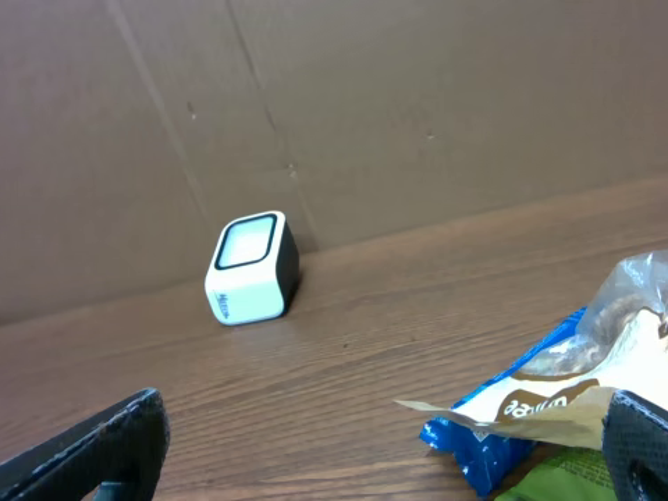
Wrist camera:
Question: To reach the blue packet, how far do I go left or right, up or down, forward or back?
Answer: 6 cm right; 14 cm down; 11 cm forward

